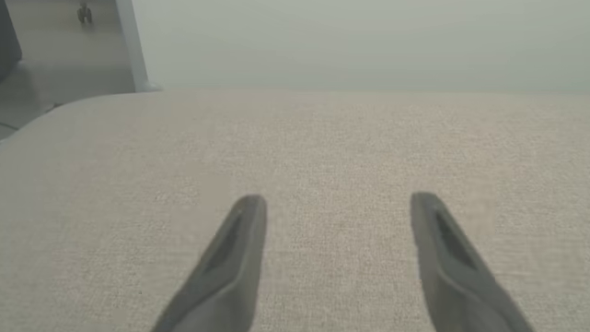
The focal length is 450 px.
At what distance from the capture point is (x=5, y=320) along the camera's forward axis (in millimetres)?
266

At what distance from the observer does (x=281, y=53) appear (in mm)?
811

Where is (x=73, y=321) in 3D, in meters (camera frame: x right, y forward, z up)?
(-0.121, 0.260, -0.086)

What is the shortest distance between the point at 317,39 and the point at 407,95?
0.329 meters

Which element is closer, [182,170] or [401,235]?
[401,235]

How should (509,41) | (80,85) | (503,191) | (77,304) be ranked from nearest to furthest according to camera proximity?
1. (77,304)
2. (503,191)
3. (509,41)
4. (80,85)

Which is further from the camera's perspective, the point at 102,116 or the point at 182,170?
the point at 102,116

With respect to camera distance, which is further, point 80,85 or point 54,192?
point 80,85

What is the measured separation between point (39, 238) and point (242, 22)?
1.843ft

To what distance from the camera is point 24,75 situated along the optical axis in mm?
1778

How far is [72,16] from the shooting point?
237.0cm

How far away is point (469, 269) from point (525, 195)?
0.269 m

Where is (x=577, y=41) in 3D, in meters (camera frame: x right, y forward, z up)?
(0.486, 0.727, 0.216)

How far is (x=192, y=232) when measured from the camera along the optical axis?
30.9cm

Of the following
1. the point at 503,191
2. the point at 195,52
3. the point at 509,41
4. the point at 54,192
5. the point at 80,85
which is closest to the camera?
the point at 503,191

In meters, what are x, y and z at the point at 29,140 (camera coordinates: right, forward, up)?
(-0.244, 0.446, 0.023)

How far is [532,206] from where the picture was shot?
305 mm

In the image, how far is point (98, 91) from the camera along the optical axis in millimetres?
1650

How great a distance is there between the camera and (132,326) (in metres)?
0.253

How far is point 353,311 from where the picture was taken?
0.248 m

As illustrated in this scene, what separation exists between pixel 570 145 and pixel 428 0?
436mm

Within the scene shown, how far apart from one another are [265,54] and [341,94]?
34.4 centimetres

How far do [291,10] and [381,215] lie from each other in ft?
1.807
